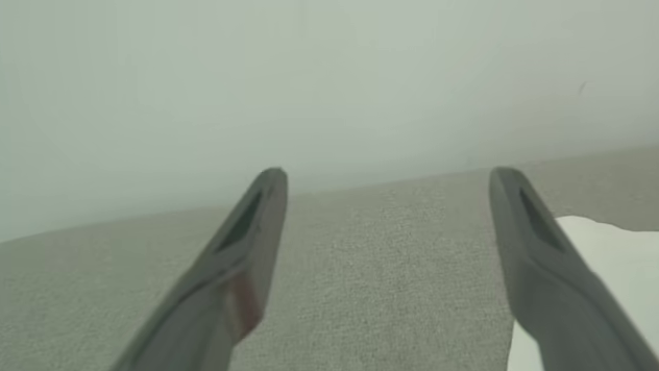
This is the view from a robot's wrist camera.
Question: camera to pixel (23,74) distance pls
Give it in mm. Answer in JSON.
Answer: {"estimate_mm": 498}

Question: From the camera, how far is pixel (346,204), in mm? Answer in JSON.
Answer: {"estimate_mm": 395}

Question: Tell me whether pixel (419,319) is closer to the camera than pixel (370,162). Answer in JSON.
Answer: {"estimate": true}

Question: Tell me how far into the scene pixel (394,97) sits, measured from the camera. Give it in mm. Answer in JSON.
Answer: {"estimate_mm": 523}

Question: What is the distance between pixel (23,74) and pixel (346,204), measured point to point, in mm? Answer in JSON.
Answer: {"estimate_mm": 342}

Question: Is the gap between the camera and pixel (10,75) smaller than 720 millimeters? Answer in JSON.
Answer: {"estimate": true}

